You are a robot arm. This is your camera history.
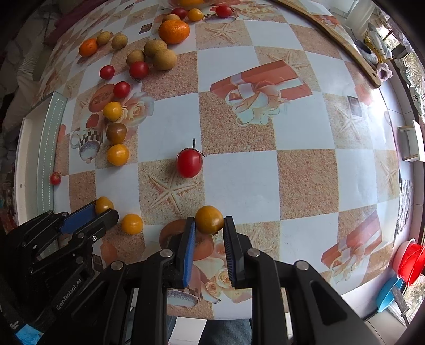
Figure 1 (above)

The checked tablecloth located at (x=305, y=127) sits 0.128 metres from the camera.
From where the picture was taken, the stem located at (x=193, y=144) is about 0.132 metres away.
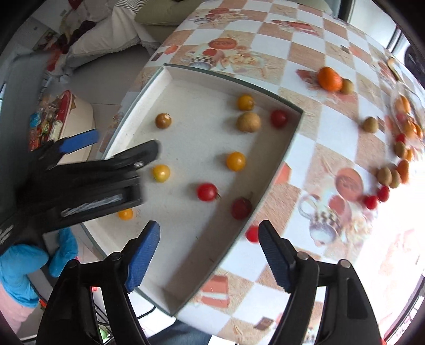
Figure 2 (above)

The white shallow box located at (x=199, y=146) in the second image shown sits 0.196 metres from the camera.
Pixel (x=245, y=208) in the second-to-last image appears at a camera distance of 0.136 metres.
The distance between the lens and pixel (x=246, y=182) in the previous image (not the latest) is 0.137 metres.
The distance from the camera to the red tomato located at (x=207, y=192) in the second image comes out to 0.171 metres.
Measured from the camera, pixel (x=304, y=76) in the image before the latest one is 0.126 metres away.
